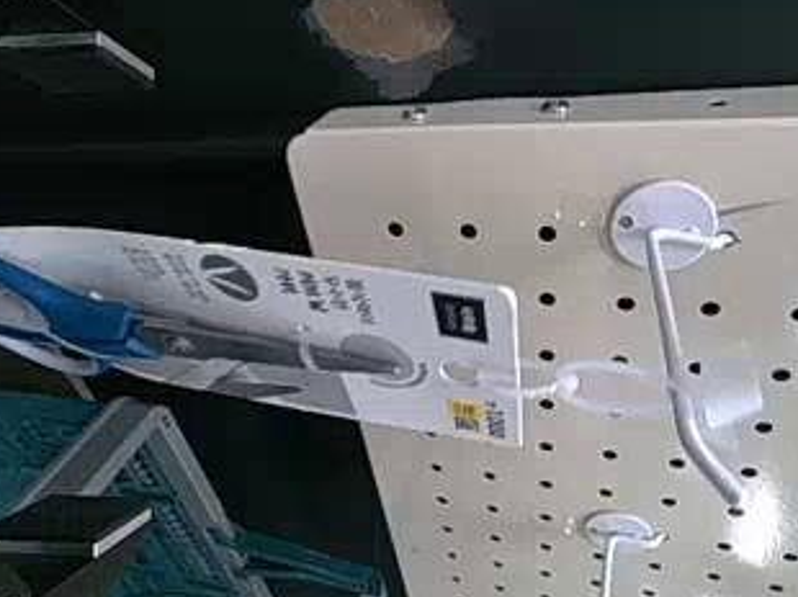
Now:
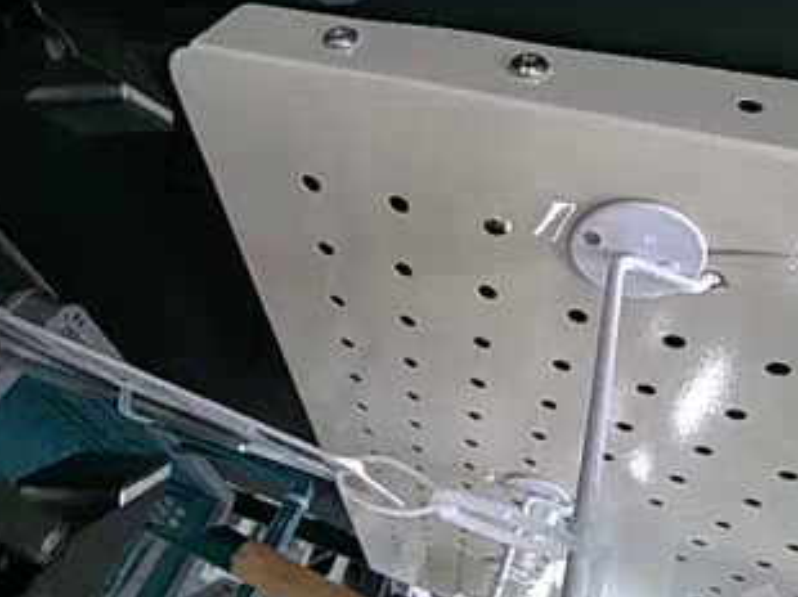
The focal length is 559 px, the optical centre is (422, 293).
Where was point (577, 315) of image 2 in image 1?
[626, 303]
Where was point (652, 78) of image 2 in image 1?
[643, 100]
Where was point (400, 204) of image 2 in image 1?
[469, 231]
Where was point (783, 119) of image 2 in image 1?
[742, 106]
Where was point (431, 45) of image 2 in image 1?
[480, 108]
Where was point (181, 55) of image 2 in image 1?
[297, 143]
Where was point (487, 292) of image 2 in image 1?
[547, 299]
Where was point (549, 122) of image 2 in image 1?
[578, 135]
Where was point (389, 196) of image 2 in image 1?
[460, 226]
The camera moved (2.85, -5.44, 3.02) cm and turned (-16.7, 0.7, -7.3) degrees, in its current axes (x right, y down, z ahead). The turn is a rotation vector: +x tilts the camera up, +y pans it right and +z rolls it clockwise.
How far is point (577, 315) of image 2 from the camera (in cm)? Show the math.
Match in image 1: (626, 303)
Lens distortion: small
With the camera's turn undone = (626, 303) rotated by (16.7, -0.7, 7.3) degrees = (632, 164)
Disparity in y = 164 - 315 = -151 px
Pixels from centre = 164 - 293 = -129 px
Depth = (focal length * move down - pixels from centre * move ahead) / disparity = (559 * (-5.44) - (-129) * 3.02) / (-151) = (-3040.96 - (-389.58)) / (-151) = -2651.38 / (-151) = 17.6 cm
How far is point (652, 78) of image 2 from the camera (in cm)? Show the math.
Match in image 1: (643, 100)
Lens distortion: small
With the camera's turn undone = (643, 100) rotated by (16.7, -0.7, 7.3) degrees = (706, -70)
Disparity in y = -70 - 78 = -148 px
Pixels from centre = -70 - 293 = -363 px
Depth = (focal length * move down - pixels from centre * move ahead) / disparity = (559 * (-5.44) - (-363) * 3.02) / (-148) = (-3040.96 - (-1096.26)) / (-148) = -1944.7 / (-148) = 13.1 cm
